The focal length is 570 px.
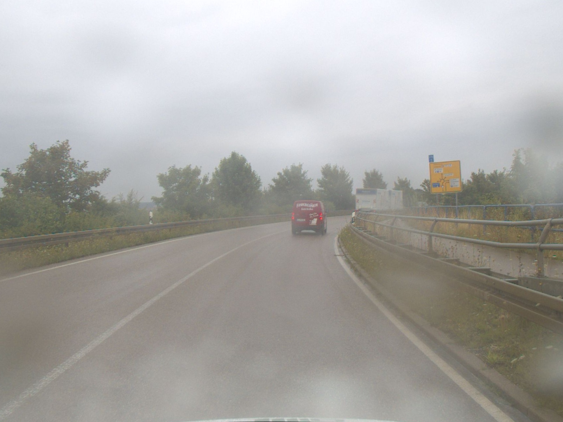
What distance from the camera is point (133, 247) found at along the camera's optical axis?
21.9m

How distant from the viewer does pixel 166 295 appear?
9.90 m

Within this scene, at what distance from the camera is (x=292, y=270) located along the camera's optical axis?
14.1 m

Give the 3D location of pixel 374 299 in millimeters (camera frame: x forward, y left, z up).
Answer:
(9588, -1561, -1424)

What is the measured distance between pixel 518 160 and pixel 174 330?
3300 cm

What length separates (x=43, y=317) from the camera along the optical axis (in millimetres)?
7832

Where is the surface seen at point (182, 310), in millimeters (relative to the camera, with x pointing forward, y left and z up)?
(8472, 1486, -1416)

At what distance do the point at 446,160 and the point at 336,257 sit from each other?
57464 mm

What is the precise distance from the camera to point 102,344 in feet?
20.6

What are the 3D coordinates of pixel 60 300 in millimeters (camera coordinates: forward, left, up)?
(9280, 3633, -1399)

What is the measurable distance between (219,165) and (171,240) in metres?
33.2

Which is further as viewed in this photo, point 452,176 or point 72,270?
point 452,176

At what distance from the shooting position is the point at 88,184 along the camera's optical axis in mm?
25197

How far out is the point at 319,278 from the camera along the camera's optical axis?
41.3 feet

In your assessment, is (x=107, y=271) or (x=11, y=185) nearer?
(x=107, y=271)

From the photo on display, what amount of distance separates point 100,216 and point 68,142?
4.66m

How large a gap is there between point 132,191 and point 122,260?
24457 millimetres

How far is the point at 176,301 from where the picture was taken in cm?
931

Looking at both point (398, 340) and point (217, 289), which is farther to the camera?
point (217, 289)

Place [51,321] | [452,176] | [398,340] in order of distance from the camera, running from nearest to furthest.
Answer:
[398,340], [51,321], [452,176]

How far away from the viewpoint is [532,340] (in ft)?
18.2

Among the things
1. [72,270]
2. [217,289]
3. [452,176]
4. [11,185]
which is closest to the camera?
[217,289]

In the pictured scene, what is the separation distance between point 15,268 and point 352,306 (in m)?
8.19
